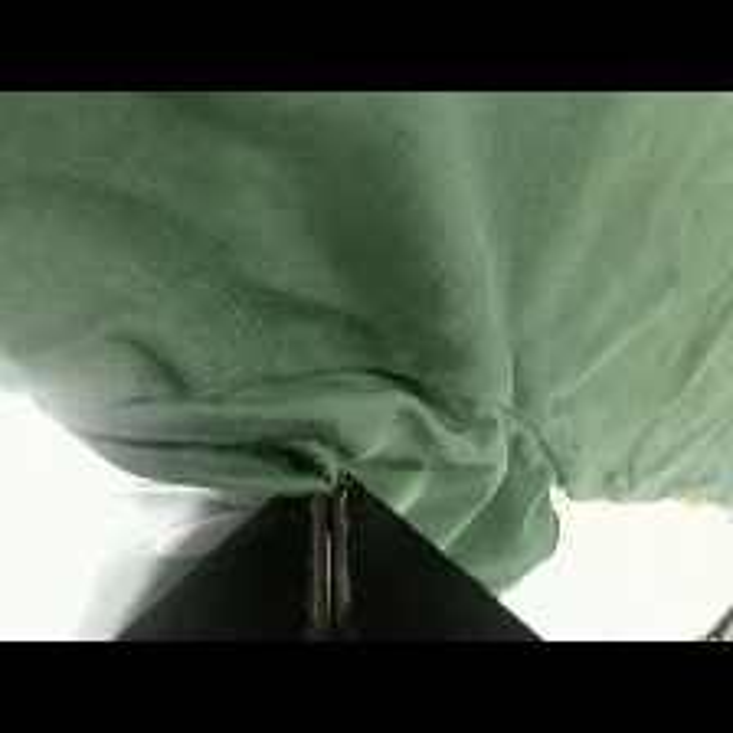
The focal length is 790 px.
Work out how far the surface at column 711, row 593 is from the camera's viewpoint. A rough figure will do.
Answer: 25 in
